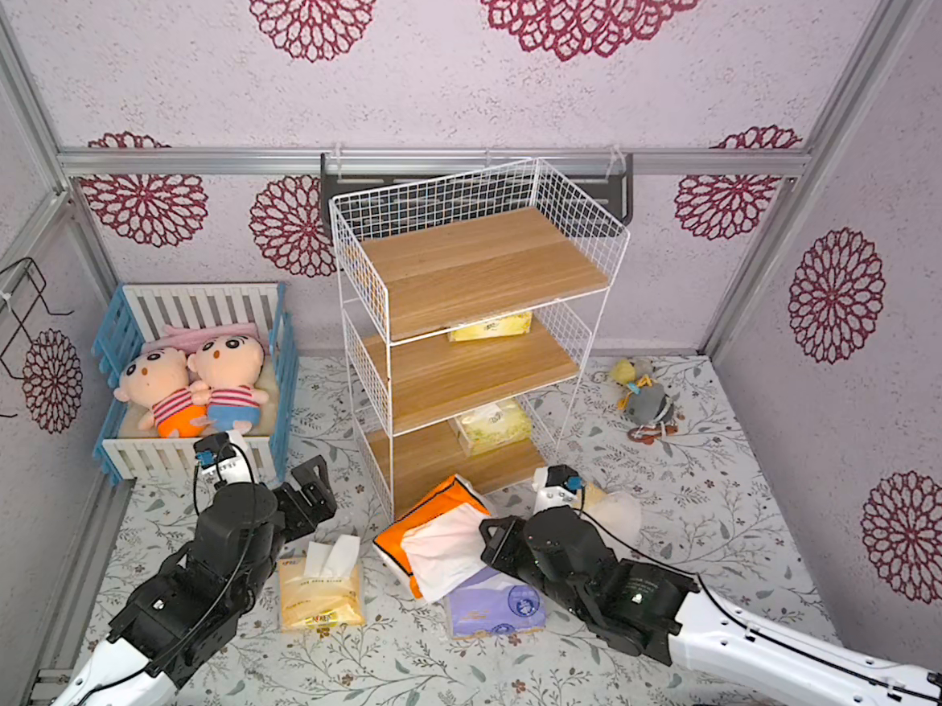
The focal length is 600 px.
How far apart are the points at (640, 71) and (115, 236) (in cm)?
89.8
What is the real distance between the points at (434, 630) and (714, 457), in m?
0.605
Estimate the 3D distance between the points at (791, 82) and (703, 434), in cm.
57.7
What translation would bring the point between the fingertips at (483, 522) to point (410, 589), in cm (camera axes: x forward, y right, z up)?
-2.3, -9.7, -8.3
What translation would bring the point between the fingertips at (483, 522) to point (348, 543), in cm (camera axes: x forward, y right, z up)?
6.5, -18.4, -4.3
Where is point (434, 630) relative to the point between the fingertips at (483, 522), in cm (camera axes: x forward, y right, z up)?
8.5, -5.9, -17.6
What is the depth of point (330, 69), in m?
0.862
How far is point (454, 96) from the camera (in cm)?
89.3
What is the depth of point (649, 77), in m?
0.873
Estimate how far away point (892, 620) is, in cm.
82.7
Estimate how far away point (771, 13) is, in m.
0.810
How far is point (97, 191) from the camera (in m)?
1.003
